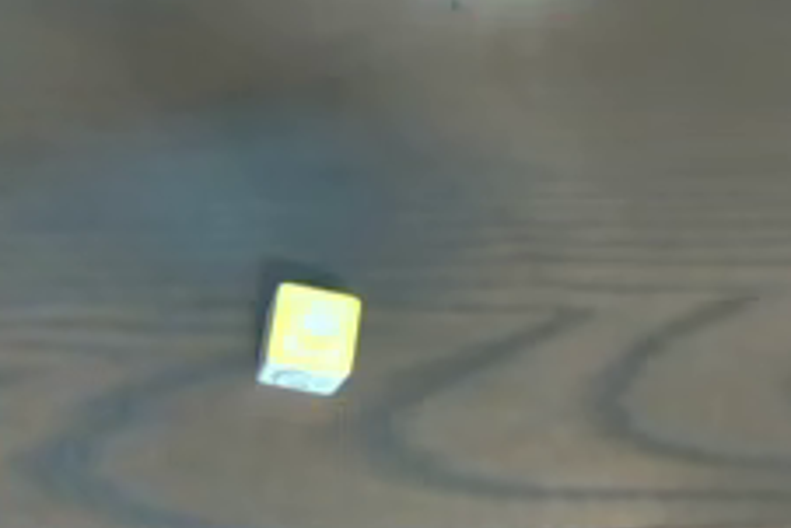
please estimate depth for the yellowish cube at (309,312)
Around 40.1 cm
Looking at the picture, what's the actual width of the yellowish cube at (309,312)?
Around 3.0 cm
